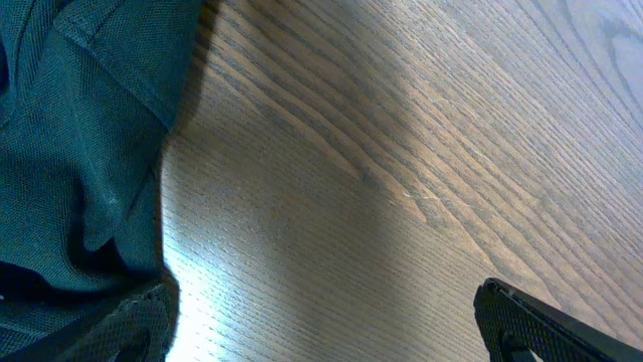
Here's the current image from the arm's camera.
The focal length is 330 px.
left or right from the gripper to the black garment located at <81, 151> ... Left.
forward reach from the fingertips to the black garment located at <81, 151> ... 5.8 cm.
